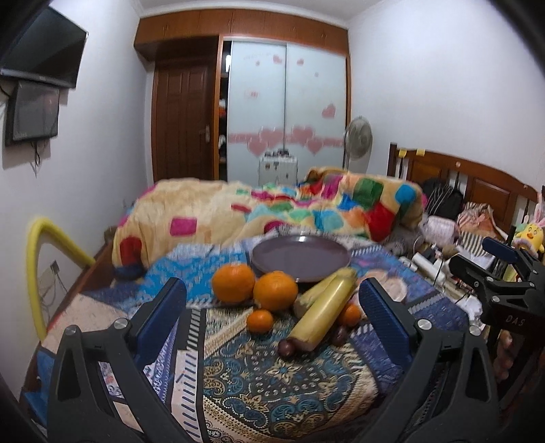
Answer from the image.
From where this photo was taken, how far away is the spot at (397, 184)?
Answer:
28.9 inches
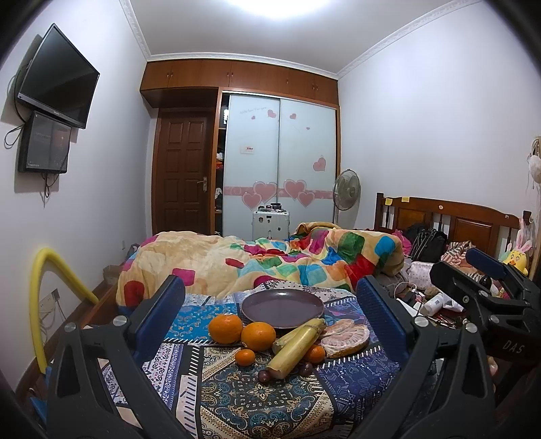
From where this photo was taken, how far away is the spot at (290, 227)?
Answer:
94.9 inches
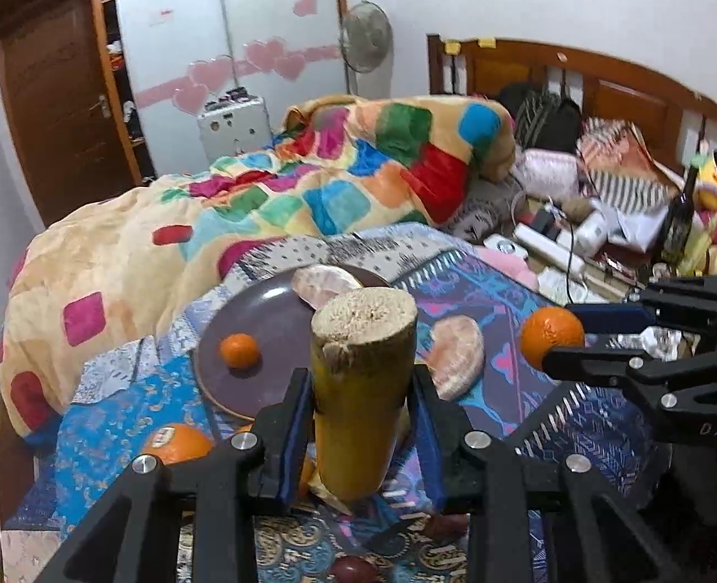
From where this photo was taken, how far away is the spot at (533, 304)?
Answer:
12.0 inches
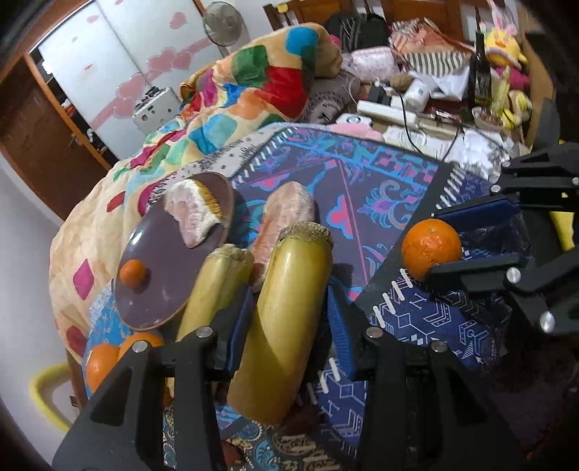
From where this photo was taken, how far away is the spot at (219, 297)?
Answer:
4.9 inches
